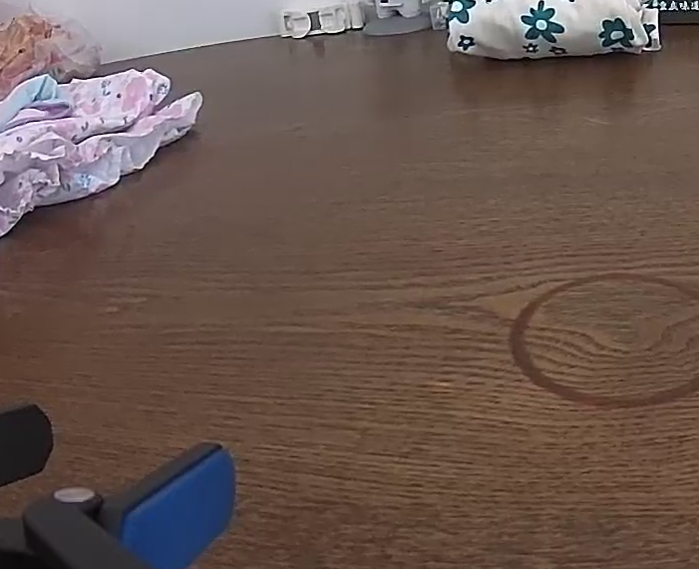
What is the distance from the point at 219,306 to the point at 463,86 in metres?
0.301

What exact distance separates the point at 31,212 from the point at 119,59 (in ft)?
1.744

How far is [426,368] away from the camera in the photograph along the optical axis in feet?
0.837

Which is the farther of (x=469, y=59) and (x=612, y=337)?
(x=469, y=59)

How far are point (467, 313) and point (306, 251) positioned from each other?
0.099m

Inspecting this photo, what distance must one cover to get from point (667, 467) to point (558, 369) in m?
0.057

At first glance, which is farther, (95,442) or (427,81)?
(427,81)

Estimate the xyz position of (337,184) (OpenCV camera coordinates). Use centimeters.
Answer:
(-0.7, -5.5, 41.2)

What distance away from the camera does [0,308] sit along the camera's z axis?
14.32 inches

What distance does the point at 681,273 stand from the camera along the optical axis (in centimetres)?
27.3

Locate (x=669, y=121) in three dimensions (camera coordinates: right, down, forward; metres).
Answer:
(0.190, -0.099, 0.411)

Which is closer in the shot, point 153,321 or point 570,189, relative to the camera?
point 153,321

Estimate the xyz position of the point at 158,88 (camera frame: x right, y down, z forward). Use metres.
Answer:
(-0.157, -0.154, 0.571)

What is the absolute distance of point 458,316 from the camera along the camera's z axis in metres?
0.279

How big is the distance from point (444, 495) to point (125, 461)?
112 millimetres

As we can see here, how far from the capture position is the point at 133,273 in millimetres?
368

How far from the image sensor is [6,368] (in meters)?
0.311

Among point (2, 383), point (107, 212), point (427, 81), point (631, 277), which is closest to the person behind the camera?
point (631, 277)

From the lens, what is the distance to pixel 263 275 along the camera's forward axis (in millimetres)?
337

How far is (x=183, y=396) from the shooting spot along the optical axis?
26.9cm

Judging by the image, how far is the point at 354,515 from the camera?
20.5cm

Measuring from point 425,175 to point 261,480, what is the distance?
22.5 centimetres

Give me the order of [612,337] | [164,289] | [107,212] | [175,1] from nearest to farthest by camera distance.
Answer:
[612,337] → [164,289] → [107,212] → [175,1]
